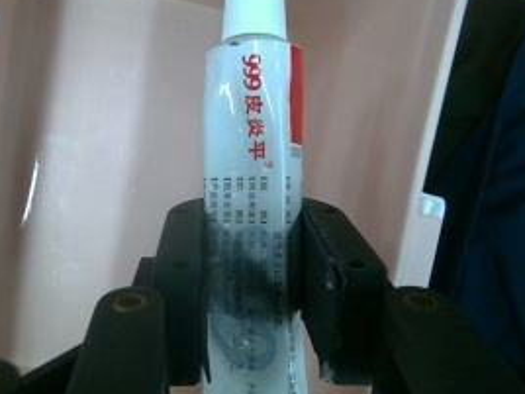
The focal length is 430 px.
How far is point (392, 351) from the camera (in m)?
0.066
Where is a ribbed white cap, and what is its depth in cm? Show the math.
Position in the image: (253, 10)
Edge pixels: (226, 6), (285, 6)
Size in the image = 285 - 226 = 59 px
Actual size ≈ 1.4 cm
Depth = focal length * actual size / size in the image = 430 * 1.4 / 59 = 10.2 cm
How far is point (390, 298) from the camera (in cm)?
7.2
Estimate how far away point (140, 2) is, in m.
0.217
